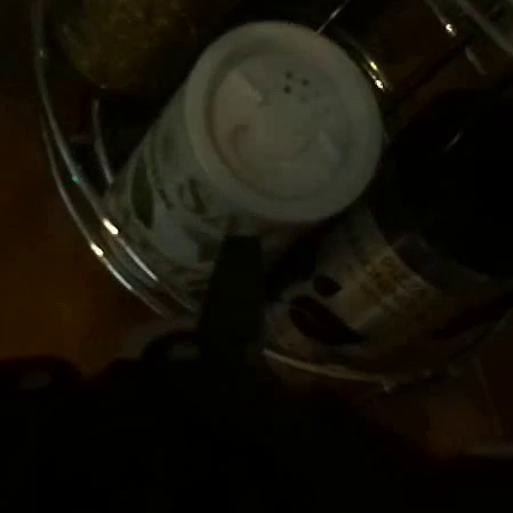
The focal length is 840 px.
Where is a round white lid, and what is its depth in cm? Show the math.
Location: (286, 133)
Opposite edges: (219, 38), (345, 206)
Size in the image = √((345 − 219)² + (206 − 38)²) = 210 px
Actual size ≈ 4.4 cm
Depth = focal length × actual size / size in the image = 840 × 4.4 / 210 = 17.6 cm
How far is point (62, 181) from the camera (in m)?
0.220
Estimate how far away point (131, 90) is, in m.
0.235
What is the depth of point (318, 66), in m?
0.180
